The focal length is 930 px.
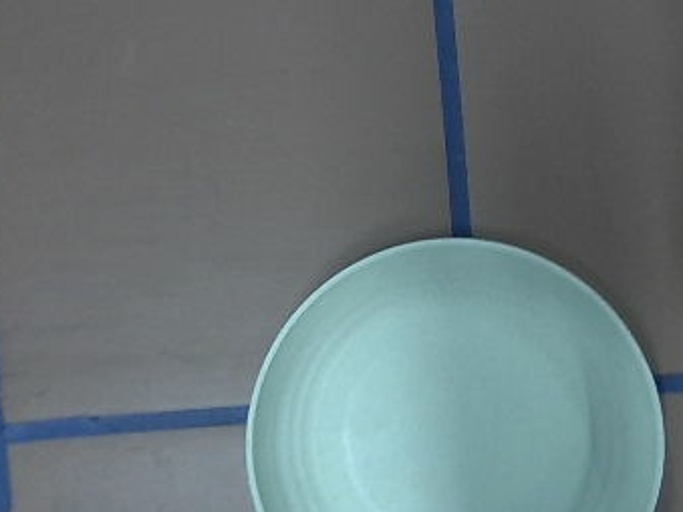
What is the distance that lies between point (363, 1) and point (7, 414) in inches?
10.92

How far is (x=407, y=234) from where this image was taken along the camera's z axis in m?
0.474

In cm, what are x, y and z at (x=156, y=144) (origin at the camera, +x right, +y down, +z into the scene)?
(-9.3, -5.7, 48.5)

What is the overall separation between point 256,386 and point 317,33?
180 mm

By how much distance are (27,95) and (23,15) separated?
41mm

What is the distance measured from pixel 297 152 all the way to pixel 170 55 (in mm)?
81

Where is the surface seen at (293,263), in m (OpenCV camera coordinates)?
(-0.024, 0.004, 0.479)

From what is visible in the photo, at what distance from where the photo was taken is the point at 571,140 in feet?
1.530

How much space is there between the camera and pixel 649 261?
1.516ft

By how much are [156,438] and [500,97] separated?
0.246 meters

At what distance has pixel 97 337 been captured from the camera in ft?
1.597

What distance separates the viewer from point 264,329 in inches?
18.87

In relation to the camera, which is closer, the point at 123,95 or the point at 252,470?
the point at 252,470

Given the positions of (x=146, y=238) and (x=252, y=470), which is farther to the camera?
(x=146, y=238)

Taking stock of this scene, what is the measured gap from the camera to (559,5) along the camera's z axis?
468 millimetres

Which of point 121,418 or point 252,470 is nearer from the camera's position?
point 252,470

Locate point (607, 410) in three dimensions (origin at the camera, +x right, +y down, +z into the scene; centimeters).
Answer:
(13.3, 7.7, 45.5)

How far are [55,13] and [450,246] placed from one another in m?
0.233

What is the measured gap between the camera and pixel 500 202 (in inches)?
18.48

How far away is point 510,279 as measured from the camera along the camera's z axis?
0.455 m

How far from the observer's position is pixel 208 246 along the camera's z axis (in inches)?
18.99
